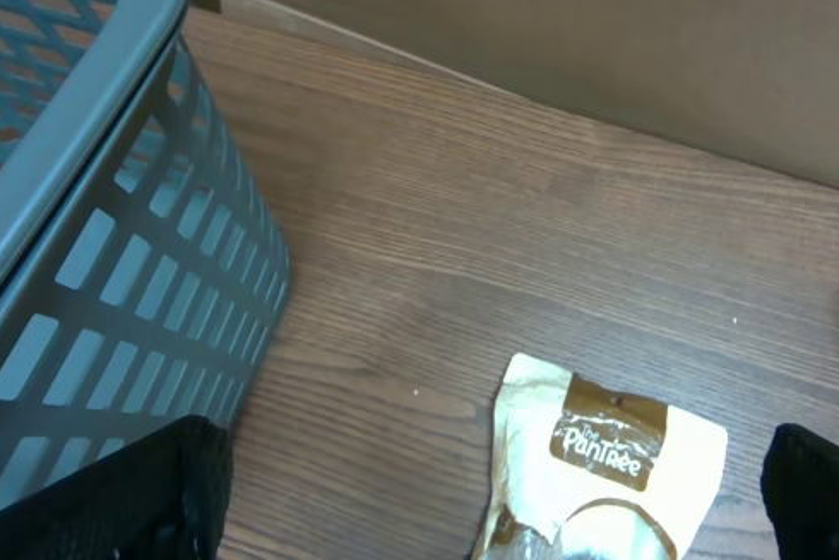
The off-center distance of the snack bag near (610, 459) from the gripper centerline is 7.7 centimetres to the right.
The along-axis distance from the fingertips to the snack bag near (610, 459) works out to 19.2 centimetres.
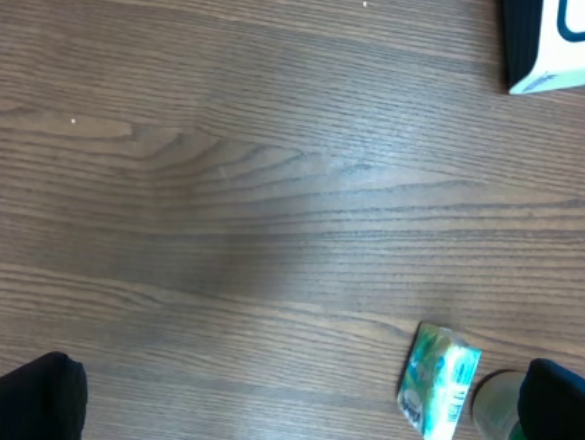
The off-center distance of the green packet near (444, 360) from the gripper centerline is 10.7 centimetres to the right.
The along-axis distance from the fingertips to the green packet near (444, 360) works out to 17.7 centimetres.
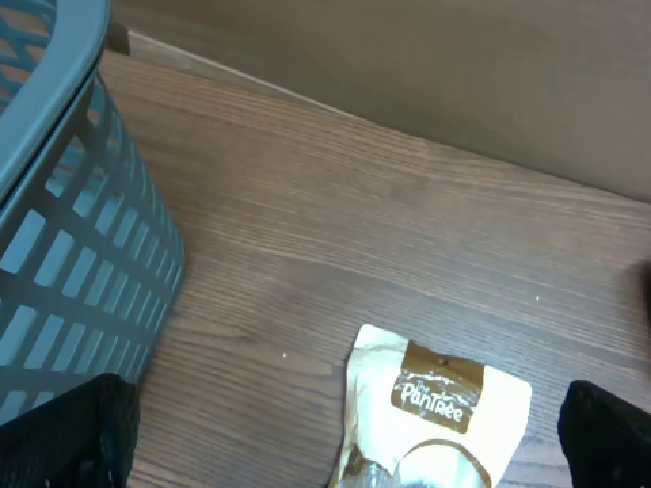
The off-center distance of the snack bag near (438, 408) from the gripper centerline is 7.7 centimetres to the right.
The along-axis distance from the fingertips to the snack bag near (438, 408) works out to 19.2 centimetres.
